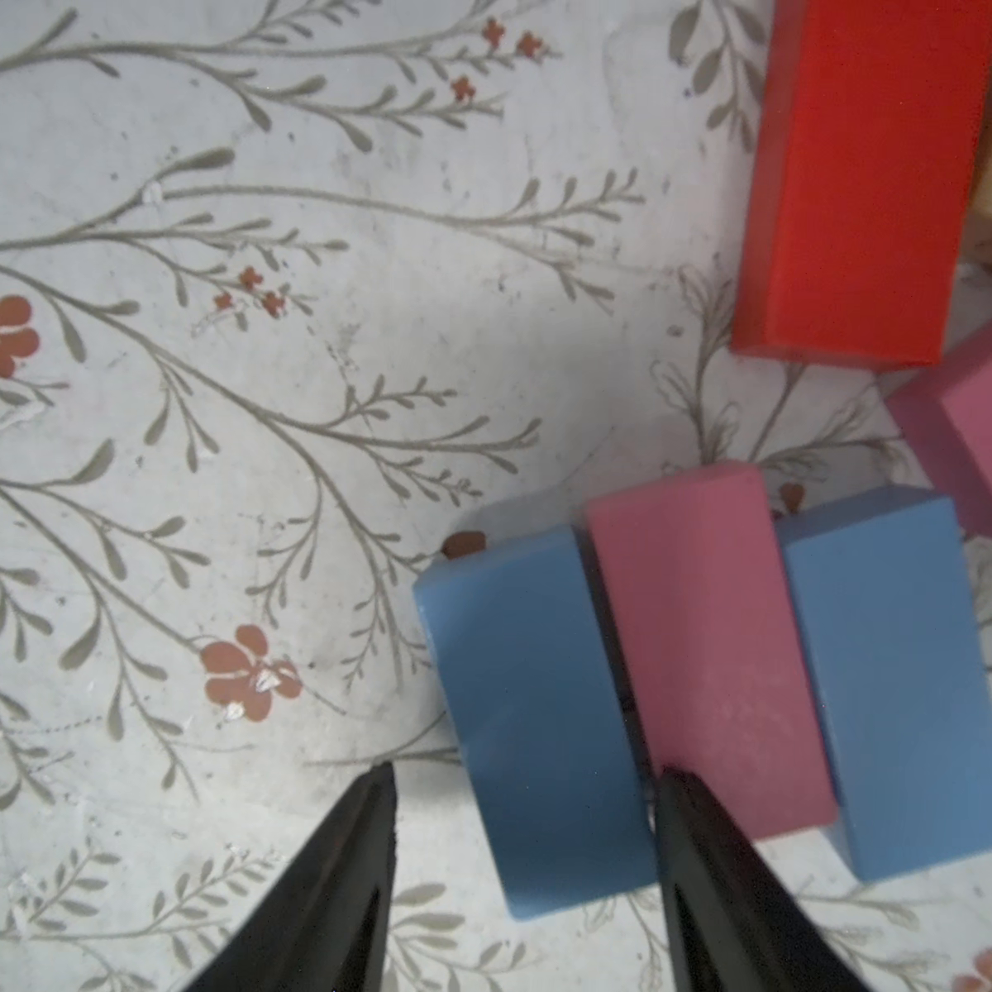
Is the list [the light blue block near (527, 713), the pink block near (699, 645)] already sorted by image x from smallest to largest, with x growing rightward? yes
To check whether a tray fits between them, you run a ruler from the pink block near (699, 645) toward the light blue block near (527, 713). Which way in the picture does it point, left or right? left
